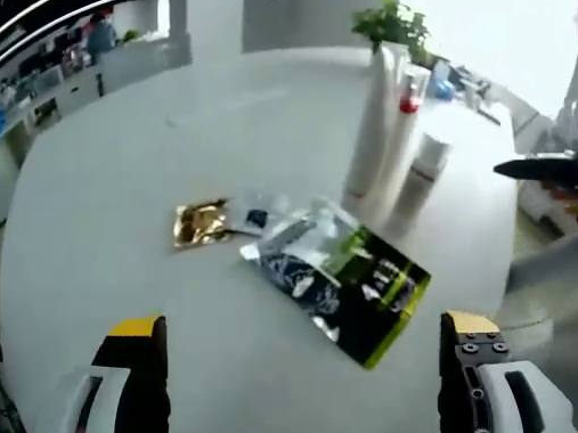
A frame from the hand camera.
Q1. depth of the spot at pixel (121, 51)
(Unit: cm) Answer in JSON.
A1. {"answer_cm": 68.3}

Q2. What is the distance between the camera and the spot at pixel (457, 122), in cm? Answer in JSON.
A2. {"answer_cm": 53.6}

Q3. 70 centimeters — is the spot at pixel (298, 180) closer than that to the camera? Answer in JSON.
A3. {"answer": true}

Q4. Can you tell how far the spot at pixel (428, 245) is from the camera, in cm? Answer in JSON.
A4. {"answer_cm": 24.1}

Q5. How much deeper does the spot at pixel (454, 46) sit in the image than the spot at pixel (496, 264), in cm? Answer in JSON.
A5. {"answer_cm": 110.8}

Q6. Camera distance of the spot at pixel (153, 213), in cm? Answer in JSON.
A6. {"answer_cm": 25.8}

